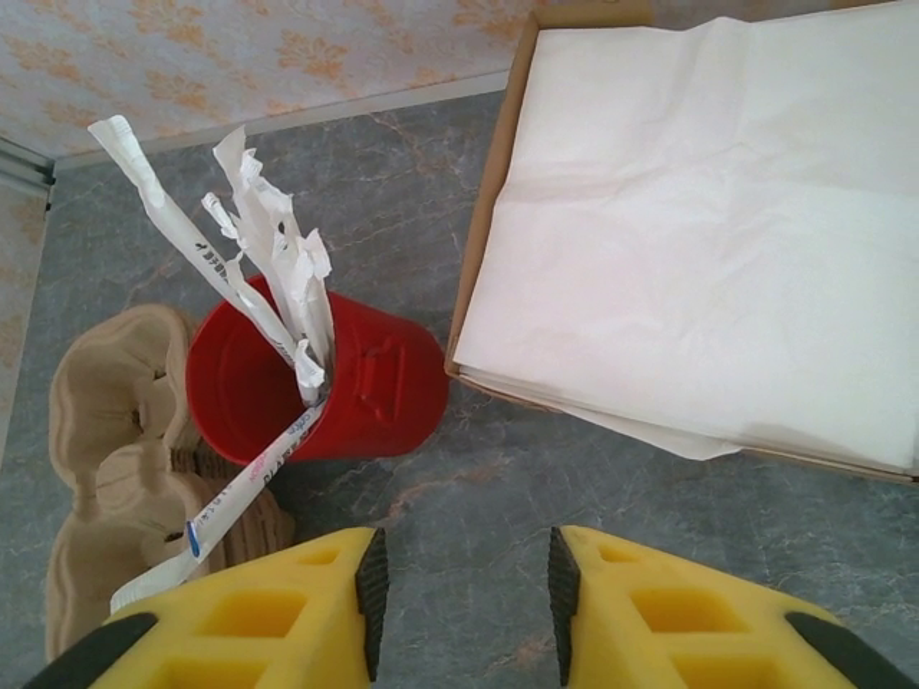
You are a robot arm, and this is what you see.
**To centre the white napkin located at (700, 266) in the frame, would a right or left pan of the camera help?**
right

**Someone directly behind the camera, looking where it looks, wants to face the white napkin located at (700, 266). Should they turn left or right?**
right

